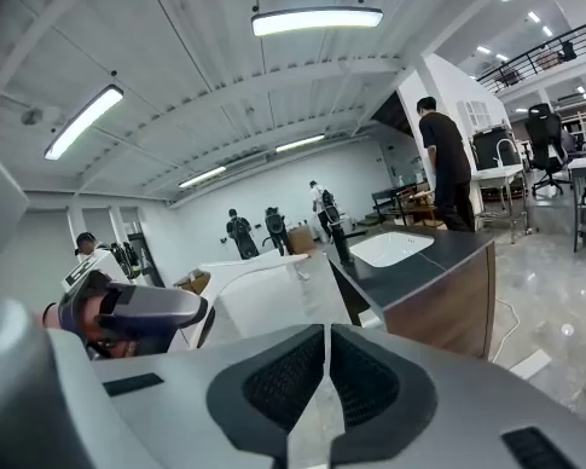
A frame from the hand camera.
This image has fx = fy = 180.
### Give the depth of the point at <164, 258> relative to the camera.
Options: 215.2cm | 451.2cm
451.2cm

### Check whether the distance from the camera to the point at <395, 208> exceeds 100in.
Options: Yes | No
Yes

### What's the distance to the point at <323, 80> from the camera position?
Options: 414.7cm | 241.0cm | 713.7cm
241.0cm

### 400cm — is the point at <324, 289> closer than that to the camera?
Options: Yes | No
Yes

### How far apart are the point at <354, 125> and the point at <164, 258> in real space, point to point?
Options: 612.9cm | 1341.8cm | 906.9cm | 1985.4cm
612.9cm

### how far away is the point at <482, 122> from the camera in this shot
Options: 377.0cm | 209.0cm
209.0cm

